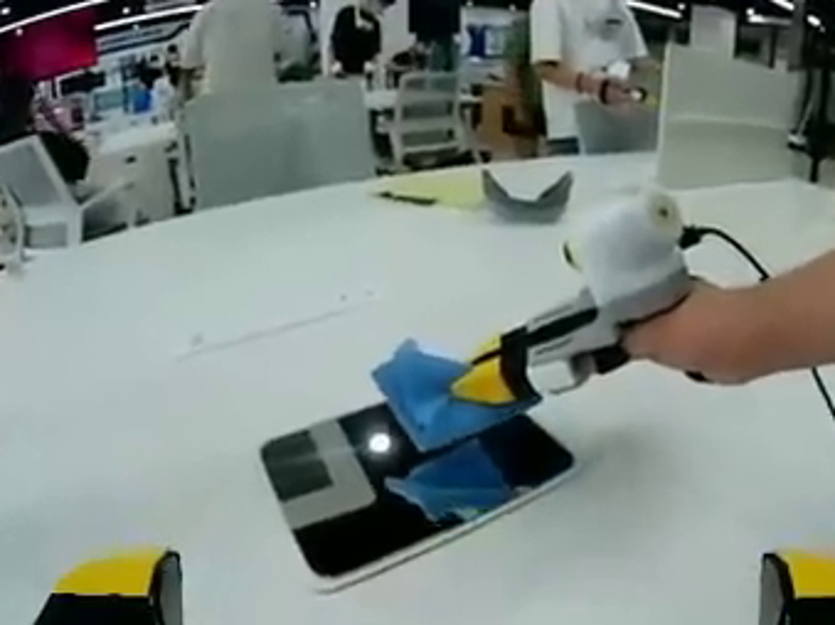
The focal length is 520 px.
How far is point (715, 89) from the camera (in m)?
1.139
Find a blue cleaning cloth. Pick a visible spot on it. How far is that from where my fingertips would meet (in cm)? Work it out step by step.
Where the fingertips would meet: pixel (449, 532), depth ~ 12.4 cm
Blue cleaning cloth: pixel (415, 380), depth ~ 39.7 cm
Forward = object depth - fingertip depth = 39.7 - 12.4 = 27.3 cm
Right of the fingertips ~ -3.2 cm
Down from the fingertips ~ -1.3 cm
Total distance = sqrt(forward**2 + right**2 + down**2) = sqrt(27.3**2 + (-3.2)**2 + (-1.3)**2) = 27.5 cm
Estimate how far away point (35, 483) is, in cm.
36.0
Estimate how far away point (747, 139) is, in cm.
129.9
